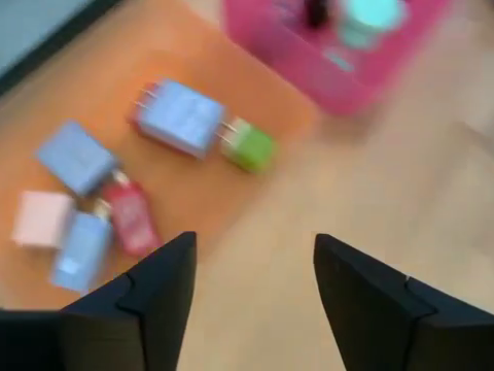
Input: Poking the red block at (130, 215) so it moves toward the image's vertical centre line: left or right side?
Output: Left
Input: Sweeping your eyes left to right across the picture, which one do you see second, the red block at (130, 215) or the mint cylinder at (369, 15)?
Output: The mint cylinder
